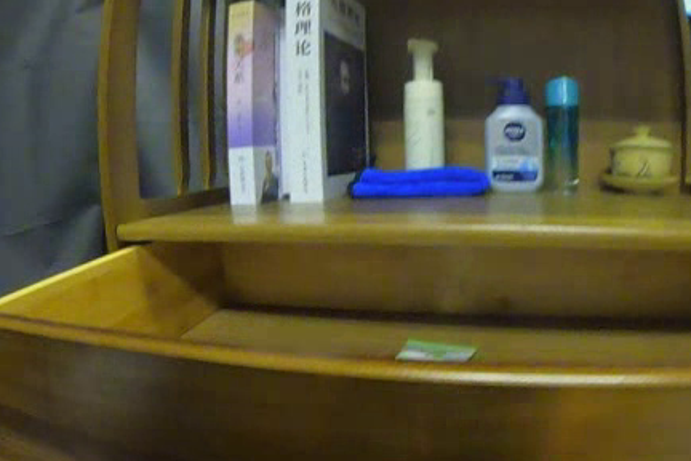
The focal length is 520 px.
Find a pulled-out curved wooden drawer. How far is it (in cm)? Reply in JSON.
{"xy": [472, 431], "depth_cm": 14.4}
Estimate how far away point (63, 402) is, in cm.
17.9
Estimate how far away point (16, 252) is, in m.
0.730
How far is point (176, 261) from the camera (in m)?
0.437
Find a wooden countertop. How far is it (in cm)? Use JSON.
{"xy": [488, 223], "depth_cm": 33.8}
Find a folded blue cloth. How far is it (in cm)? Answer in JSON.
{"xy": [419, 183], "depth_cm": 50.6}
